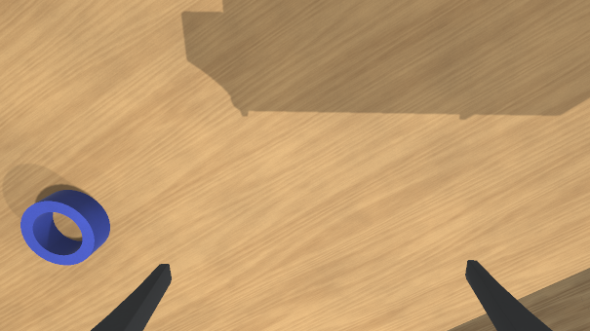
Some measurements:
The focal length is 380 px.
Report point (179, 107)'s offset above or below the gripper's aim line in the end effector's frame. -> Just 3.5 centimetres up.
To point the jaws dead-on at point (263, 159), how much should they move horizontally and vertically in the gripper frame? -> Just 3.6 centimetres left and 0.2 centimetres up.
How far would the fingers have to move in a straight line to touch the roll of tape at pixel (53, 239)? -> Around 22.5 centimetres, I'd say.
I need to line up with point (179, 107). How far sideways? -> 8.6 centimetres left, roughly.
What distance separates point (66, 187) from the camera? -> Roughly 25.9 centimetres from the viewpoint.
